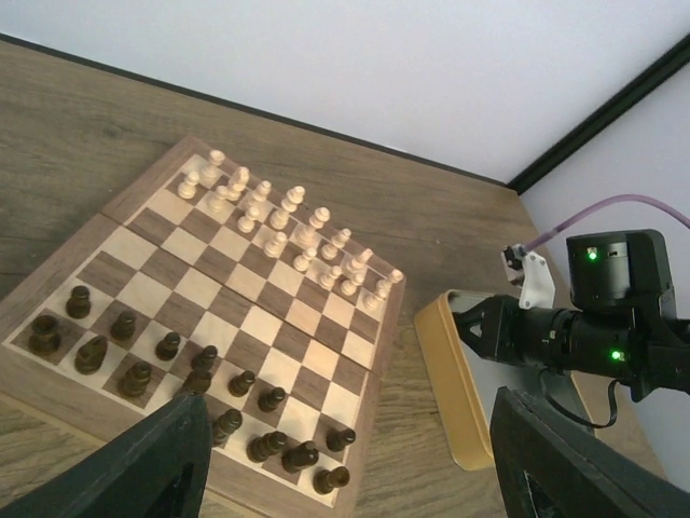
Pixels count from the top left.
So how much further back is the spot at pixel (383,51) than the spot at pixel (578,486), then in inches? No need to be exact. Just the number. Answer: 20
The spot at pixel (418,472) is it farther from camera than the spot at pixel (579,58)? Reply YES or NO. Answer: NO.
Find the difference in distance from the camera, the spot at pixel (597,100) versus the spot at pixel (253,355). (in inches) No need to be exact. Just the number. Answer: 16
